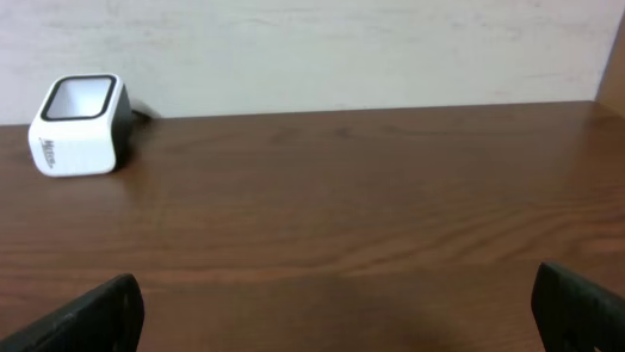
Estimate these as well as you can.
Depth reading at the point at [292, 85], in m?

0.591 metres

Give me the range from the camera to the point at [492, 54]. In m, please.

0.588 metres

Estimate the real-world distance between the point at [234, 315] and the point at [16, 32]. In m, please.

0.505 metres

